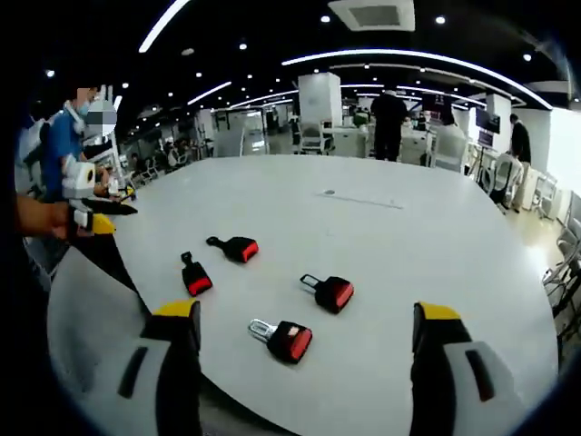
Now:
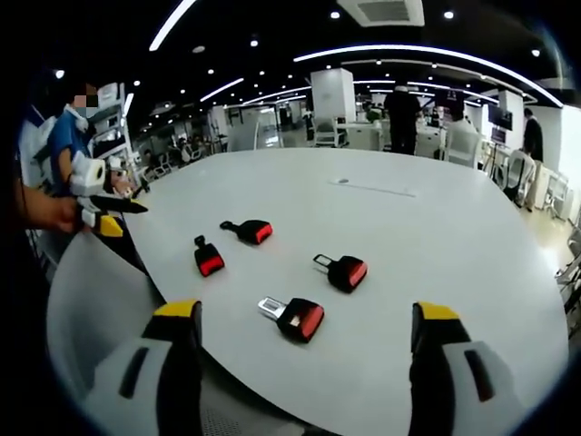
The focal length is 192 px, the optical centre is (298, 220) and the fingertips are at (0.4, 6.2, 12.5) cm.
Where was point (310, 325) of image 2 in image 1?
[298, 347]
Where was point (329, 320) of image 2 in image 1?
[318, 341]
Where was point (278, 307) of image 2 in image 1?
[267, 329]
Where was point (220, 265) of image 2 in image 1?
[208, 285]
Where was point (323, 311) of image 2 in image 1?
[311, 333]
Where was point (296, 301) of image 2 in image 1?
[284, 324]
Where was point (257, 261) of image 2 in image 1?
[244, 280]
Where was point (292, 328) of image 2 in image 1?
[281, 350]
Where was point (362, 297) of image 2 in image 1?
[350, 317]
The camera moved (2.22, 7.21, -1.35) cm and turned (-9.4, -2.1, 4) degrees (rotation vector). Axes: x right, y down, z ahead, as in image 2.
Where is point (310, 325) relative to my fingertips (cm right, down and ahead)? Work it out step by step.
Same point in image 1: (298, 347)
Lens distortion: too large to triangulate
Depth ≈ 20.4 cm
Right of the camera ≈ 1.4 cm
Down from the camera ≈ 12.5 cm
Offset = (right, down, depth) - fingertips = (1.4, 12.5, 20.4) - (0.4, 6.2, 12.5) = (1.0, 6.3, 7.9) cm
Between the fingers? no
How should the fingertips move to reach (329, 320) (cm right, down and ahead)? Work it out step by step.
Same point in image 1: (318, 341)
Lens distortion: too large to triangulate
Depth ≈ 23.0 cm
Right of the camera ≈ 4.2 cm
Down from the camera ≈ 13.4 cm
Offset = (right, down, depth) - fingertips = (4.2, 13.4, 23.0) - (0.4, 6.2, 12.5) = (3.8, 7.2, 10.5) cm
Between the fingers? no
